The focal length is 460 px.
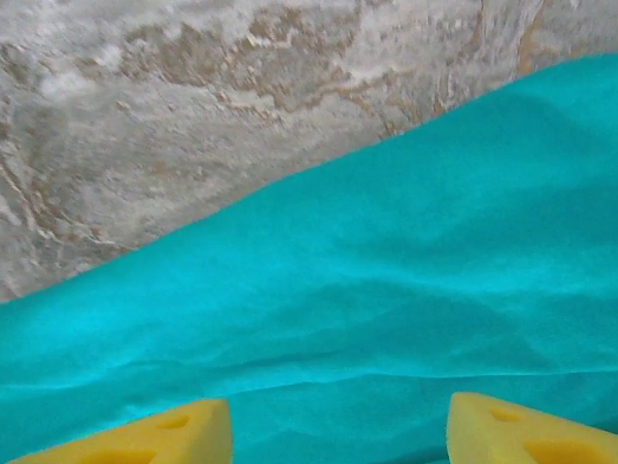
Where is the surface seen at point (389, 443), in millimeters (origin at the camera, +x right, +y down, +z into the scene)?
(30, 79, 168)

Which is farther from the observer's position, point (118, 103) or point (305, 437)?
point (118, 103)

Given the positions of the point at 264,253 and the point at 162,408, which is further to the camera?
the point at 162,408

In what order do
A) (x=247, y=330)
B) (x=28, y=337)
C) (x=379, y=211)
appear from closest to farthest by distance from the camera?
(x=379, y=211) < (x=247, y=330) < (x=28, y=337)

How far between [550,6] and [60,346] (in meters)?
0.26

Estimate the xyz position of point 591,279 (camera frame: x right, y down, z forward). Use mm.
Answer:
(90, 15, 141)

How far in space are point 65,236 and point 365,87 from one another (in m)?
0.17

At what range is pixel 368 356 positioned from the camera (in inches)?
6.71

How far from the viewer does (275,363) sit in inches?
7.36

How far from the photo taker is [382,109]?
178mm

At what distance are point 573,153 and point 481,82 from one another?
0.04 meters

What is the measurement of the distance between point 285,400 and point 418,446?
0.179 feet

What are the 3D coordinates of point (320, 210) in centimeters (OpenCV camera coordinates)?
(0.5, -0.8, 17.4)

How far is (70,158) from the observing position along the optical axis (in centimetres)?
24.3

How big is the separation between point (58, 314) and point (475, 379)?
0.20 metres

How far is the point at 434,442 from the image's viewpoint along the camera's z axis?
0.530 ft

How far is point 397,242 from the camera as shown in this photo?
0.540 feet

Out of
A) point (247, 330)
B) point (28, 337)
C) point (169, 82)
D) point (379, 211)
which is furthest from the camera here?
point (28, 337)

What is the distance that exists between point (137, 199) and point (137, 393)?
0.297ft

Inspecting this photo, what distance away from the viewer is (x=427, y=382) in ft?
0.54

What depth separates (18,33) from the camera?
0.26 m

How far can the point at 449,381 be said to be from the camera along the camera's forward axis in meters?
0.16

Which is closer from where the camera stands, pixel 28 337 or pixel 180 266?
pixel 180 266
